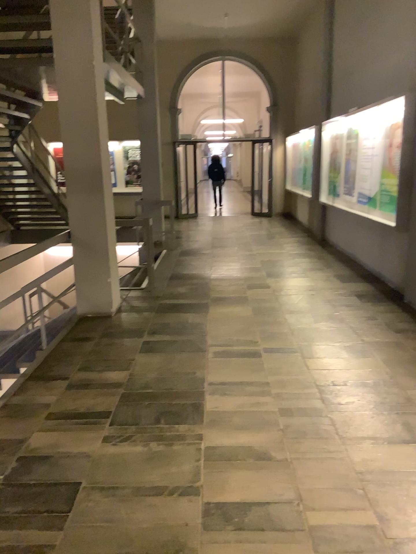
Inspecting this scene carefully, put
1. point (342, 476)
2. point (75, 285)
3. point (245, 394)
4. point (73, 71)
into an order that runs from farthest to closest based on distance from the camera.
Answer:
point (75, 285)
point (73, 71)
point (245, 394)
point (342, 476)

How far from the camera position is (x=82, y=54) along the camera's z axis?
4254 millimetres

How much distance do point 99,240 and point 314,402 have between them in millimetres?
2684

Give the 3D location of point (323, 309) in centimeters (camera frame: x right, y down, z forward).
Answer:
(121, 40, 482)

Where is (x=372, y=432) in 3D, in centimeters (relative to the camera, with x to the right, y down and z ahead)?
(94, 92, 262)

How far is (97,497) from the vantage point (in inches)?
84.3

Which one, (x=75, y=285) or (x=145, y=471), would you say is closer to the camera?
(x=145, y=471)

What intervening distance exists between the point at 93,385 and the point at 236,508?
1.54 metres

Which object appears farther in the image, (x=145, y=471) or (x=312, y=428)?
(x=312, y=428)

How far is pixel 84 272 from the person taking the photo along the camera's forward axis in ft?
15.5

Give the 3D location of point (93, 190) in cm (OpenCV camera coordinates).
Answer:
(-111, -78, 450)

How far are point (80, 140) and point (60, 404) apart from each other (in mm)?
2566

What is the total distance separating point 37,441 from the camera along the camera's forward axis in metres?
2.60

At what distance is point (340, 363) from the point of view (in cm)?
353

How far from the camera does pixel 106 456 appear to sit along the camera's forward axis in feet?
8.02

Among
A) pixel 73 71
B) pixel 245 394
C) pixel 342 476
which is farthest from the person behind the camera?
pixel 73 71

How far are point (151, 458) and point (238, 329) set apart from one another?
203 centimetres

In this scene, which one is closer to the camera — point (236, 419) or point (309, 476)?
point (309, 476)

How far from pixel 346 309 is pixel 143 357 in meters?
2.27

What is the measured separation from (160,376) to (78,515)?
4.59 ft

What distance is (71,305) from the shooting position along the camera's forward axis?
4730mm

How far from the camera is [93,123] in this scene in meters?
4.37

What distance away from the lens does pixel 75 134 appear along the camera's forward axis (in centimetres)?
442
